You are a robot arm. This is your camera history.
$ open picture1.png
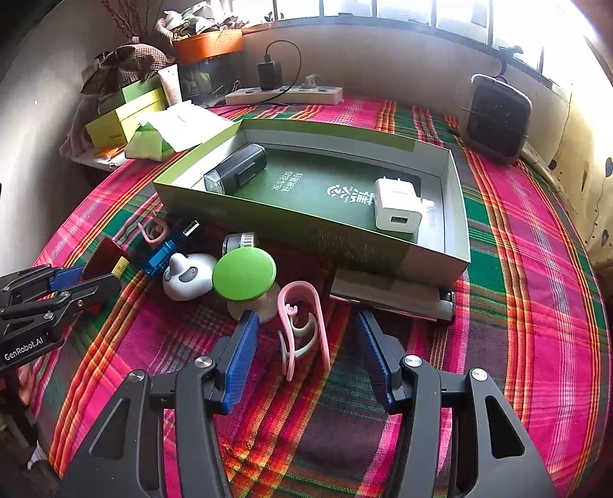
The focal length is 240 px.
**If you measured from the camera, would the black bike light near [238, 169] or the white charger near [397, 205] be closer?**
white charger

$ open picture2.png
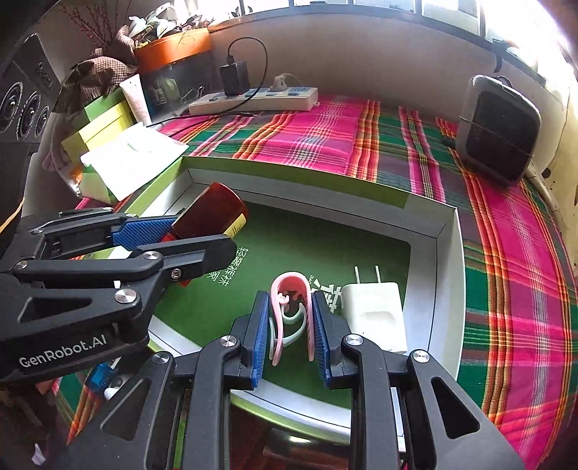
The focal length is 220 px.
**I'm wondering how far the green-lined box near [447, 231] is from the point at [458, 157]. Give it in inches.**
7.7

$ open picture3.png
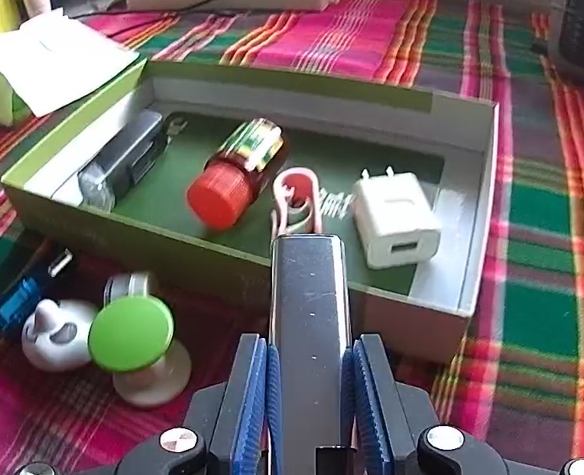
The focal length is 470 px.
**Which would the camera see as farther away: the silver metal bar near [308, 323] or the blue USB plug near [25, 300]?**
blue USB plug

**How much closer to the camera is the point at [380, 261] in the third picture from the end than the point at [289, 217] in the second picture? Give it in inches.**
1.6

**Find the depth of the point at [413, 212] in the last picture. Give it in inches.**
8.1

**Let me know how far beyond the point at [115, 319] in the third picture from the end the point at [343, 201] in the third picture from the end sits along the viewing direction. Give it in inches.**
2.4

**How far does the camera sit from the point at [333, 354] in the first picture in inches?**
4.6

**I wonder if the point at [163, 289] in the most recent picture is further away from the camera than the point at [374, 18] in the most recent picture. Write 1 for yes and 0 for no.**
0

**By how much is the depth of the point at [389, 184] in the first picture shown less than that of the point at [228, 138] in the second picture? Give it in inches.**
4.3

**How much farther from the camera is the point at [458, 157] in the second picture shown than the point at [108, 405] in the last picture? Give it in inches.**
2.1

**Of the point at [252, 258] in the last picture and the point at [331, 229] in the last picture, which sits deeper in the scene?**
point at [331, 229] in the last picture

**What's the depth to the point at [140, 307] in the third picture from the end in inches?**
5.3

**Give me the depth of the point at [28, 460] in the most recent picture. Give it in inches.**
6.1

